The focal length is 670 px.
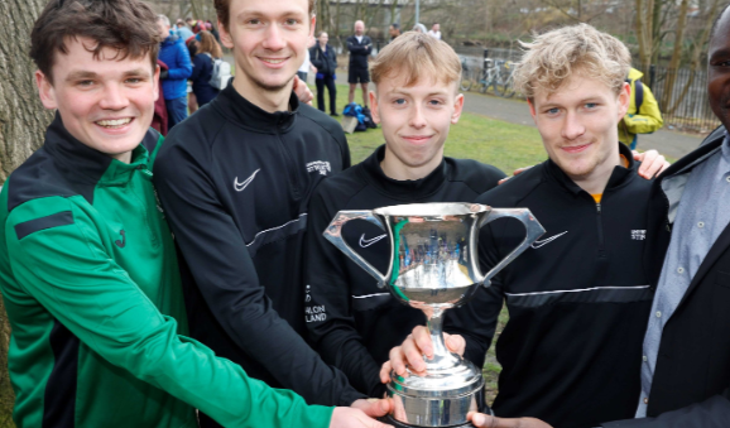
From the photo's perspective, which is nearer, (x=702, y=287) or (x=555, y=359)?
(x=702, y=287)

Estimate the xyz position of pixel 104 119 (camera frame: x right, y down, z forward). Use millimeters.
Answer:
(-809, -295, 2146)

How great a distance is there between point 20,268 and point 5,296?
0.23 metres

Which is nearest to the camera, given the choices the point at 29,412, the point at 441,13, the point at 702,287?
the point at 702,287

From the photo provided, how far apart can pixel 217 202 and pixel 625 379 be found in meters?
1.51

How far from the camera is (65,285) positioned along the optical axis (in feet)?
6.36

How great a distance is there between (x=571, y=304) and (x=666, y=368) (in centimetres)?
39

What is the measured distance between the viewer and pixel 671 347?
1.85m

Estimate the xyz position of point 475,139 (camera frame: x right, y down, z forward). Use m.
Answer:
(2.40, -1.61, 14.26)

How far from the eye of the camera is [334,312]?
95.7 inches

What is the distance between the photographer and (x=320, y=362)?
2.20 metres

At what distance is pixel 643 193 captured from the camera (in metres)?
2.26

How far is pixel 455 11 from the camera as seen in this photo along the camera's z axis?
147 feet

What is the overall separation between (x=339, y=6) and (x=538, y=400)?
40.3m

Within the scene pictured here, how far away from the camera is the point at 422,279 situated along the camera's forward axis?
192 cm

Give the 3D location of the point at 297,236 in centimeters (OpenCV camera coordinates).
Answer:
(-26, 9, 260)

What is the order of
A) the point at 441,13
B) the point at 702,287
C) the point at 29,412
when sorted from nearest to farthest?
1. the point at 702,287
2. the point at 29,412
3. the point at 441,13

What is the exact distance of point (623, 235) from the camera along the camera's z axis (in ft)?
7.21

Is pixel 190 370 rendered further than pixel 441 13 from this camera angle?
No

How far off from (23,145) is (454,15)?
4444 centimetres

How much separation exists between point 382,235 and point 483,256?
45 cm

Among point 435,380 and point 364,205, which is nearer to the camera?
point 435,380

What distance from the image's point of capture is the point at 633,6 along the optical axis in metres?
23.8
